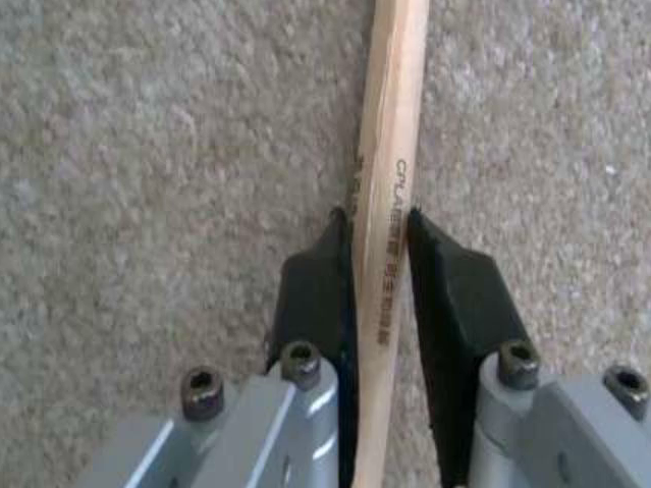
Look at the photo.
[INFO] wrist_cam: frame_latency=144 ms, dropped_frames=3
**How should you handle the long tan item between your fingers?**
Grip it gently from both sides so that it doesn't get crushed or bent.

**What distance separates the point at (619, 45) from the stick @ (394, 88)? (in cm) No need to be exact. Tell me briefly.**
approx 9 centimetres

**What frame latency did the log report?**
The log reported a frame latency of 144 ms.

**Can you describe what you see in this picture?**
A gripper with black fingertips is positioned around a long, narrow tan item with printed text, above a speckled grey-beige carpet-like surface.

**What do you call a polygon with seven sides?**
A heptagon

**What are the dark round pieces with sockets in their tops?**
Socket-head screws

